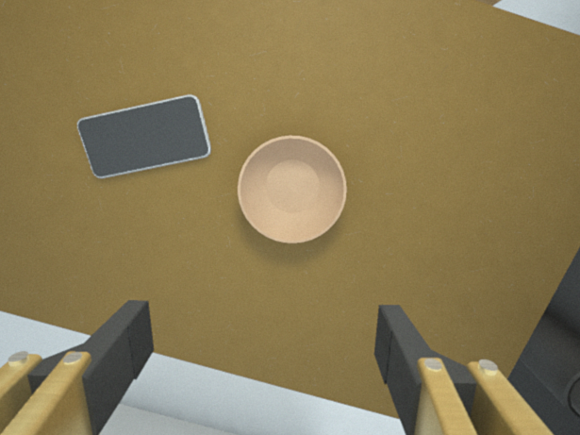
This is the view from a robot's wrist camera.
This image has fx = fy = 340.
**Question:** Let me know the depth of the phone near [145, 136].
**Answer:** The depth of the phone near [145, 136] is 16.0 inches.

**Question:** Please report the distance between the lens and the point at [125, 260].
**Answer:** In this image, the depth of the point at [125, 260] is roughly 18.0 inches.

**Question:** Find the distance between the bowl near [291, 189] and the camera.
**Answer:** In camera coordinates, the bowl near [291, 189] has a depth of 16.6 inches.

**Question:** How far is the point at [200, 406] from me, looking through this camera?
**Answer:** Along the camera's viewing axis, the point at [200, 406] is 53.2 inches out.

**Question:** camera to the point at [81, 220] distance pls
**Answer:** Measured from the camera, the point at [81, 220] is 17.5 inches away.

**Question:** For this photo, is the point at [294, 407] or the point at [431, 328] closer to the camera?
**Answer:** Depth-wise, of the point at [294, 407] and the point at [431, 328], the nearer is the point at [431, 328].

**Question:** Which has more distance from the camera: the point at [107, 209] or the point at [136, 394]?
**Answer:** In terms of distance to the camera, between the point at [136, 394] and the point at [107, 209] the larger belongs to the point at [136, 394].

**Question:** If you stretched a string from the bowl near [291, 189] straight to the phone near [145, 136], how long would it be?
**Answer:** The estimated distance from the phone near [145, 136] to the bowl near [291, 189] is 7.3 inches.

